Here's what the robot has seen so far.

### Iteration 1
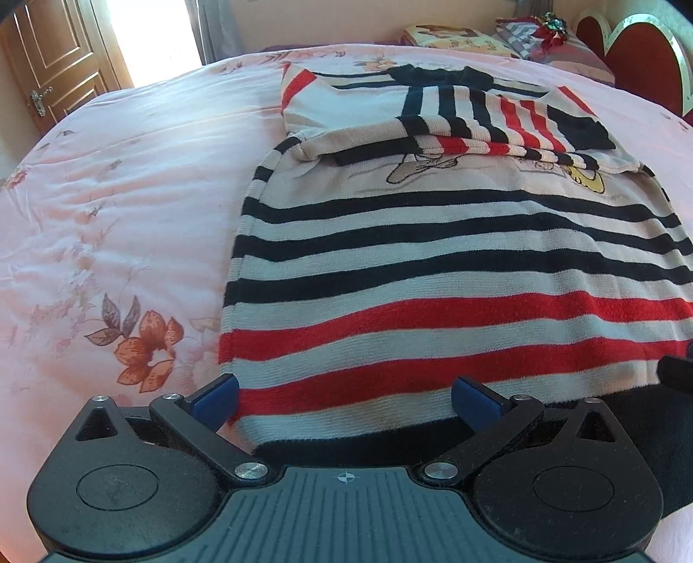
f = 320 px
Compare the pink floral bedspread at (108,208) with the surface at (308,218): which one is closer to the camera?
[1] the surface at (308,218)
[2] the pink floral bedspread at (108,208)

1

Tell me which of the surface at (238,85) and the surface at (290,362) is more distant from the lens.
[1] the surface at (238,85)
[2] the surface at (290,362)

1

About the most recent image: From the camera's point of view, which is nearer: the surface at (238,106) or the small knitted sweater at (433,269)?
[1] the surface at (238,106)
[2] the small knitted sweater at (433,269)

2

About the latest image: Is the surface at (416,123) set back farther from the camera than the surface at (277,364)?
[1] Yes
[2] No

1


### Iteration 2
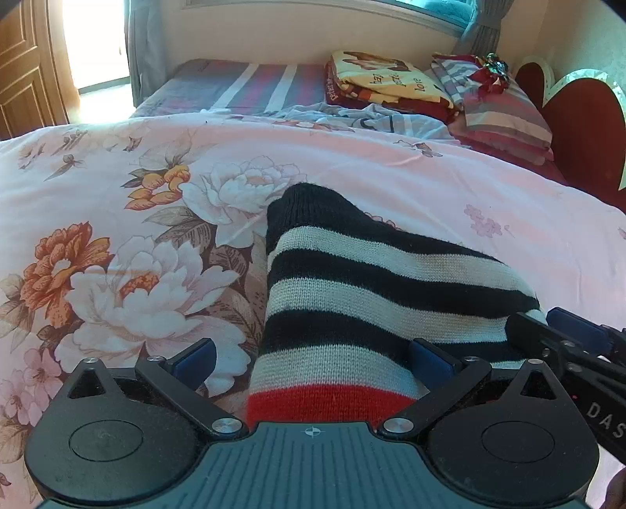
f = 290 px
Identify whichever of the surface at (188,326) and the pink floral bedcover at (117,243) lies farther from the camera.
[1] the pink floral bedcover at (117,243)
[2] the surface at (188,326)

1

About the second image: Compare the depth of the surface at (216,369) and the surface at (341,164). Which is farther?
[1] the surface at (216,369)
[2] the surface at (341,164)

2


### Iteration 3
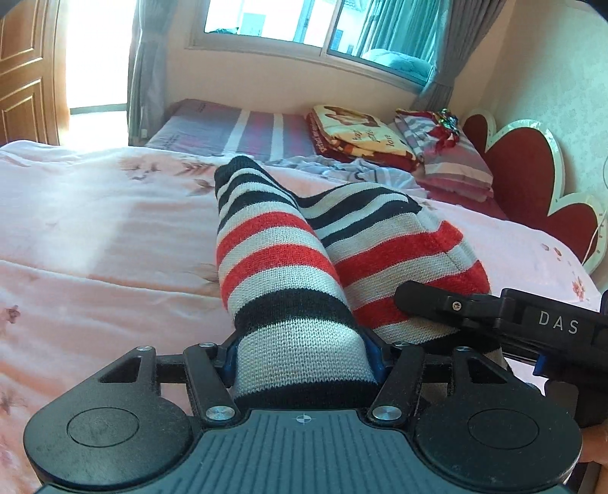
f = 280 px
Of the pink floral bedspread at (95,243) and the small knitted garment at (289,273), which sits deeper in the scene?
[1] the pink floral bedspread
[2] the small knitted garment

1

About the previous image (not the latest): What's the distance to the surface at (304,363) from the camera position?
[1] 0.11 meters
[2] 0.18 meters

1

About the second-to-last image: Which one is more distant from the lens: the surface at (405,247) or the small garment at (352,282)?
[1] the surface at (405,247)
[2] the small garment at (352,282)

1

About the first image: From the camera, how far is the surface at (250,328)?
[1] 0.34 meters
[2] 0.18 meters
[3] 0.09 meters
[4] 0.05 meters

2

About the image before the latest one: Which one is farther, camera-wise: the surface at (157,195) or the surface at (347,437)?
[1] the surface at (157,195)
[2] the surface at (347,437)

1

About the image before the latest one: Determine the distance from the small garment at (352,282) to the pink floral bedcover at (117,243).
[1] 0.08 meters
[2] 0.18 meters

2

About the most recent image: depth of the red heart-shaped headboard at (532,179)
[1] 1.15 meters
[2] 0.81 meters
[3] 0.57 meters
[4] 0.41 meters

1

